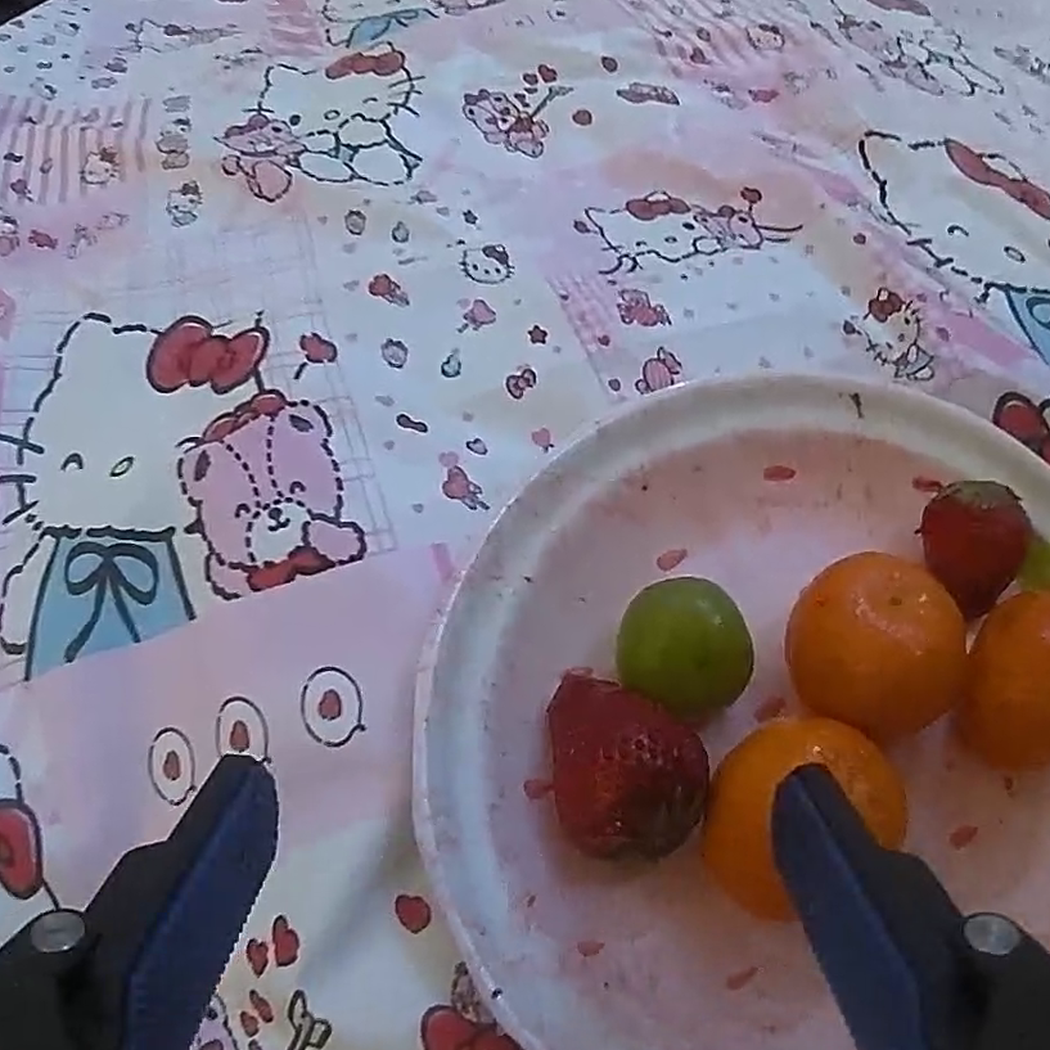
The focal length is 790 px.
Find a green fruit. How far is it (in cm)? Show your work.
Location: (684, 641)
Edge pixels: (627, 609), (748, 681)
Size in the image = √((748 - 627)² + (681 - 609)²) = 141 px
Physical size ≈ 3.2 cm
Distance from the camera = focal length · physical size / size in the image = 790 · 3.2 / 141 = 17.9 cm
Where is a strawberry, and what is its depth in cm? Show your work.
Location: (627, 764)
Edge pixels: (628, 689), (628, 859)
Size in the image = 859 - 689 = 170 px
Physical size ≈ 3.6 cm
Distance from the camera = focal length · physical size / size in the image = 790 · 3.6 / 170 = 16.7 cm
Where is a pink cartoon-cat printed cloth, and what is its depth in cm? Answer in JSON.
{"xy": [127, 410], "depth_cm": 22.1}
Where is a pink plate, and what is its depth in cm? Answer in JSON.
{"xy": [692, 1019], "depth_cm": 14.7}
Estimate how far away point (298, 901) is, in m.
0.158
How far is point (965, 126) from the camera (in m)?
0.289
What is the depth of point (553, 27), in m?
0.344
